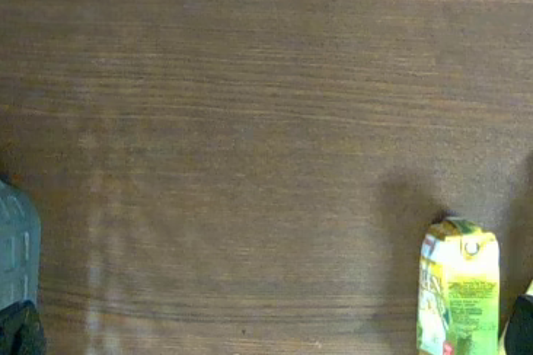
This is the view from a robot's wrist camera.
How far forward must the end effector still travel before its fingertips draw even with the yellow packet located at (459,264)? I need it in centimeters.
19.6 centimeters or so.
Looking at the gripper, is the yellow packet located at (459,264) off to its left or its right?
Right, that's it.
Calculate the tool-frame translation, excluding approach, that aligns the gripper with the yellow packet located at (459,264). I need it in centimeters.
Shift 12.8 centimeters to the right and 14.2 centimeters down.
